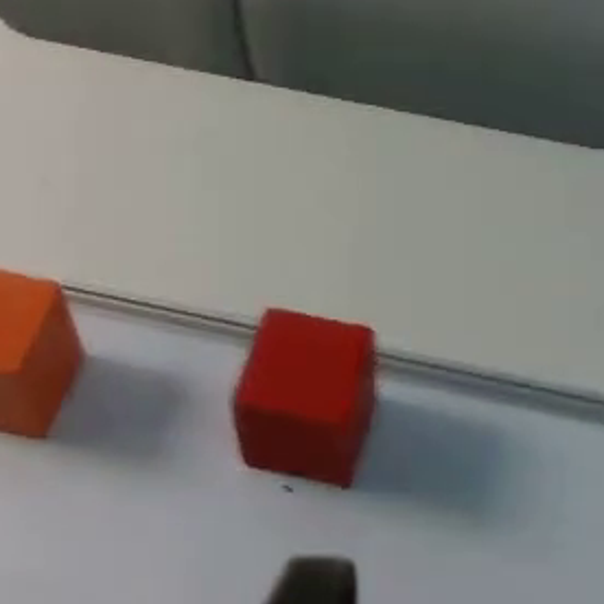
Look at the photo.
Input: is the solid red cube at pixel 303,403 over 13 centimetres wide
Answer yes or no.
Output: No.
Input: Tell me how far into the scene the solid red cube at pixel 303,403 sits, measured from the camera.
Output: Approx. 0.534 metres.
